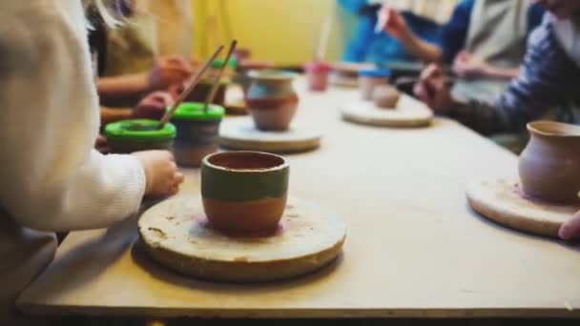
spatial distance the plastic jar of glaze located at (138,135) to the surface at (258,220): 10 inches
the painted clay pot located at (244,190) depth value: 40 inches
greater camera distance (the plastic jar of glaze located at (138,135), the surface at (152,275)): the plastic jar of glaze located at (138,135)
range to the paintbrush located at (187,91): 48 inches
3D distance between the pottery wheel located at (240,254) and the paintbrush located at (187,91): 12 inches
